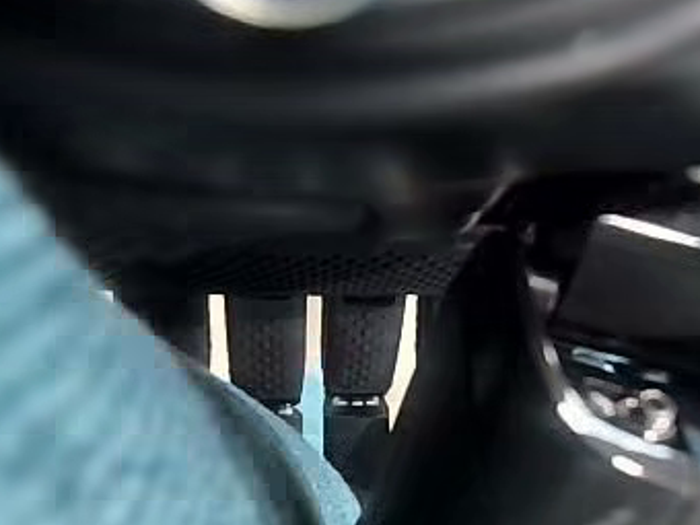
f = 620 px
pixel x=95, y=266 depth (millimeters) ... 84
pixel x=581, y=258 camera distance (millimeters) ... 63
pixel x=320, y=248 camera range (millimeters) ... 76
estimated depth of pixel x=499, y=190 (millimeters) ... 65
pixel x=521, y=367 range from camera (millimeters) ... 58
